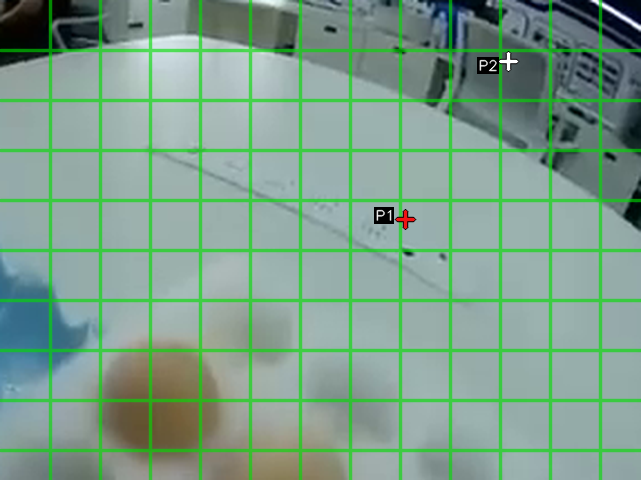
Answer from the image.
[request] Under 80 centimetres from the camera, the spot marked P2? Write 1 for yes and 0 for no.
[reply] 0
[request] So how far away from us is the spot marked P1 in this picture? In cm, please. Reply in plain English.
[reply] The image puts the spot marked P1 at a depth of 40.1 centimetres.
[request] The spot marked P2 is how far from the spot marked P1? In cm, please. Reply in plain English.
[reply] The direct distance between the spot marked P1 and the spot marked P2 works out to 156.8 centimetres.
